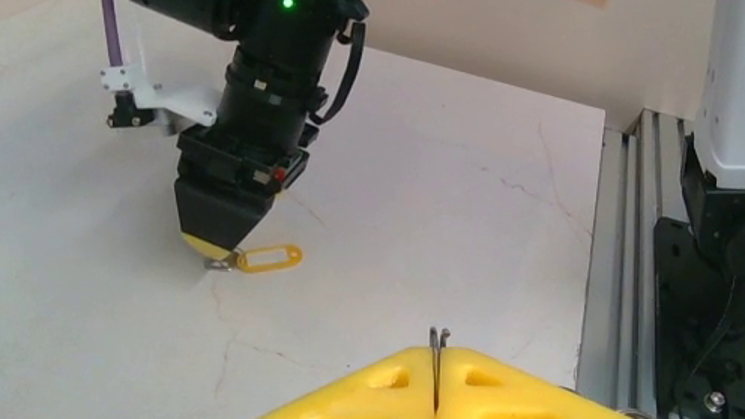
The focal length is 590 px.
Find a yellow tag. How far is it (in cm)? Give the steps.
Location: (245, 265)
Opposite edges: (235, 263), (302, 254)
Apparent span = sqrt((302 - 235)^2 + (263 - 254)^2) = 68 px
True span ≈ 5.0 cm
Distance from the camera = focal length * true span / apparent span = 590 * 5.0 / 68 = 43.4 cm
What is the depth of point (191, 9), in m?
0.338
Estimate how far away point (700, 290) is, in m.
0.429
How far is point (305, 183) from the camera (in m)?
0.529
